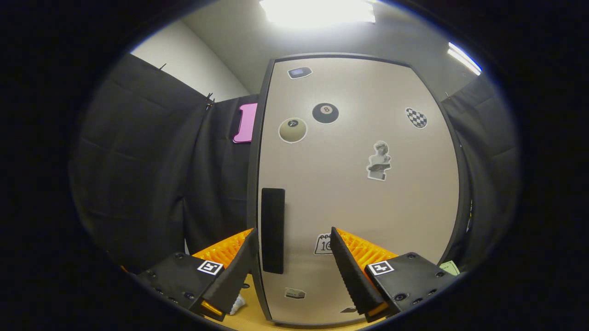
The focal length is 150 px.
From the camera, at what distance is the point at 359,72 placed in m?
0.21

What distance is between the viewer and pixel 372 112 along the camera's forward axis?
0.623 feet

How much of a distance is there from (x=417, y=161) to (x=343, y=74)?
0.22 meters

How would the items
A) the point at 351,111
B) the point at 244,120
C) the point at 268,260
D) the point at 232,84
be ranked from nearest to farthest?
1. the point at 268,260
2. the point at 351,111
3. the point at 244,120
4. the point at 232,84

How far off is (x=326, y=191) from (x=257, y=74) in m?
2.44

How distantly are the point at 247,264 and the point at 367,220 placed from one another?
15.3cm

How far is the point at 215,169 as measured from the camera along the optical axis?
728mm

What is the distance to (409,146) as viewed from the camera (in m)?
0.17

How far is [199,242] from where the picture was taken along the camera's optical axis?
633mm

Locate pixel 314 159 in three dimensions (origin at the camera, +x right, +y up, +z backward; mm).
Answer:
(25, 15, -196)

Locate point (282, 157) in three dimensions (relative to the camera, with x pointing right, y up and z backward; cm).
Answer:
(-1.8, 1.7, -20.6)

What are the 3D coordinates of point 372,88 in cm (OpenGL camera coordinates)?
(13.6, 16.1, -19.7)

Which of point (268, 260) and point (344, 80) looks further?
point (344, 80)

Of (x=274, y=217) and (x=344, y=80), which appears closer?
(x=274, y=217)

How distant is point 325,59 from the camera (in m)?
0.23

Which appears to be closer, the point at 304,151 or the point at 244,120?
the point at 304,151

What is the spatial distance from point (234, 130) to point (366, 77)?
75.3 centimetres

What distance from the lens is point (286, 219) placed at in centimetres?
18.7

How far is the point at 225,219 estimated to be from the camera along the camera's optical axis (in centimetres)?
66.3

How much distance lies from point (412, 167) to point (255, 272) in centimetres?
29.4

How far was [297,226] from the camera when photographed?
183mm

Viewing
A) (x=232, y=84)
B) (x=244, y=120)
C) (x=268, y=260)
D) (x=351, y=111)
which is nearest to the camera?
(x=268, y=260)

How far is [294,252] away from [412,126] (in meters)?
0.28
